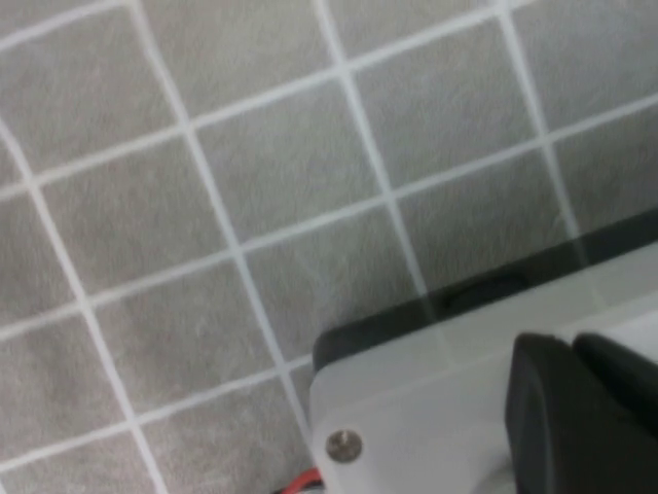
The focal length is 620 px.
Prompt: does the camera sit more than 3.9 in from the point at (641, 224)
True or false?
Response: true

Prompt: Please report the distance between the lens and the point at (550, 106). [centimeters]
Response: Maybe 17.2 cm.

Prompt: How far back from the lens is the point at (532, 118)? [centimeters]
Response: It's about 17.2 cm away.

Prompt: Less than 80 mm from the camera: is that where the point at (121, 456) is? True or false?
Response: false

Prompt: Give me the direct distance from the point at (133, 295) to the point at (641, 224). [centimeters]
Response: Close to 14.4 cm.

